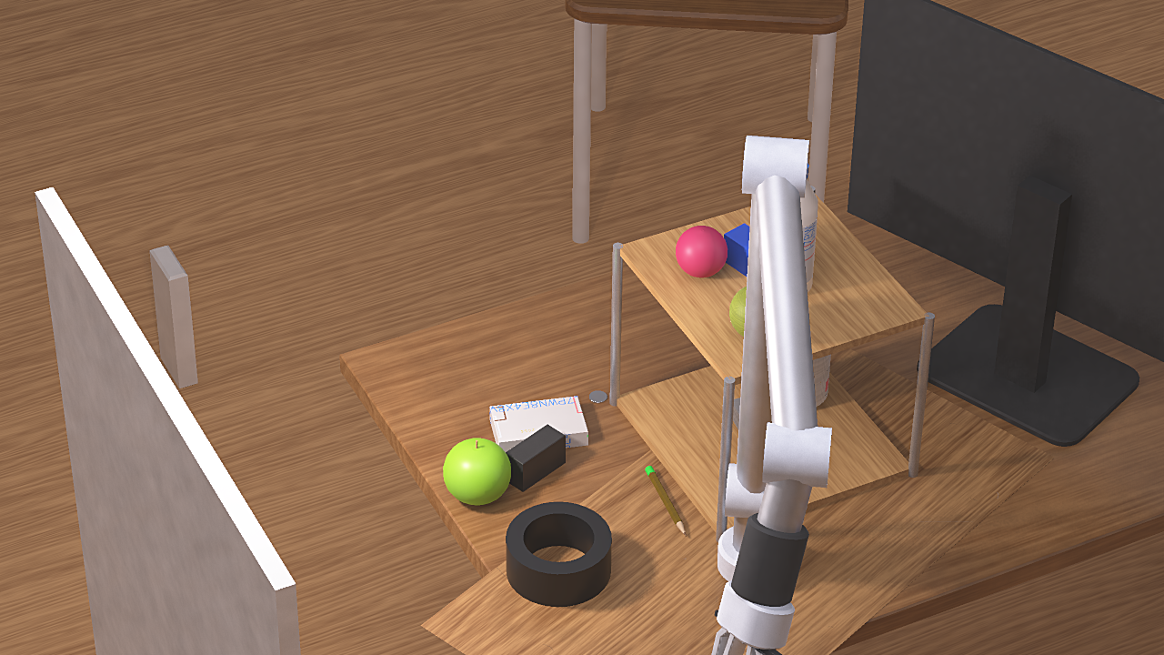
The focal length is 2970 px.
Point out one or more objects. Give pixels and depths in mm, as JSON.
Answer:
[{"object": "monitor", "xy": [1017, 206], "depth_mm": 3294}, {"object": "block", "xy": [536, 457], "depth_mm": 3284}]

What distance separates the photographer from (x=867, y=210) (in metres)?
3.492

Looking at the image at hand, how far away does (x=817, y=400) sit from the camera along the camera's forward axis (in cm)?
338.5

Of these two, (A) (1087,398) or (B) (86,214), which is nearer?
(A) (1087,398)

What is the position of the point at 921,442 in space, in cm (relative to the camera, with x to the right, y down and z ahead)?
(38.5, 13.0, 336.7)

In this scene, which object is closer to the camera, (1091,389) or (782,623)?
(782,623)

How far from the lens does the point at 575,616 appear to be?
10.316ft

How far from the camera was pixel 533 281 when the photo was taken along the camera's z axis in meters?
4.799

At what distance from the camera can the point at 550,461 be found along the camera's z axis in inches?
130.28

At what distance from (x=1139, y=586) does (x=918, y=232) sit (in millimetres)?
1025

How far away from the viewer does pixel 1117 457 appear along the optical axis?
3351 millimetres

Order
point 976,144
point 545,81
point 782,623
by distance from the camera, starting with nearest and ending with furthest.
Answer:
1. point 782,623
2. point 976,144
3. point 545,81

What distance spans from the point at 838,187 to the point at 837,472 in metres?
1.747

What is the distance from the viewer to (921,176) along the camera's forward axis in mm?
3406

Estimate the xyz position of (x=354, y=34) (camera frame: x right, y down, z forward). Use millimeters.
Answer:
(-411, -529, 5357)

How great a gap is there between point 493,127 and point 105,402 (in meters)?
2.071

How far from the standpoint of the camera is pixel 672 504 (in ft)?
10.733

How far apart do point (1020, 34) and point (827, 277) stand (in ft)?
7.409
